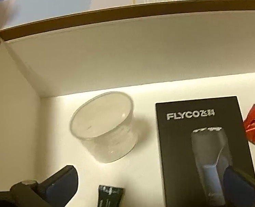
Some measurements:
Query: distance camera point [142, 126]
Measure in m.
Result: About 0.258m.
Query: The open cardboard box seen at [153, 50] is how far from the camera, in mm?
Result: Approximately 225mm.
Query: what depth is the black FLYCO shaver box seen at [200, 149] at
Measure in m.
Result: Looks like 0.198m.
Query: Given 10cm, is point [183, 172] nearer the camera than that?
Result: no
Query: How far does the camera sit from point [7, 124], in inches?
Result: About 7.8in.
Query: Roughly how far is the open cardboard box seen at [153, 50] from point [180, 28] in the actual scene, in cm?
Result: Close to 3.3cm.
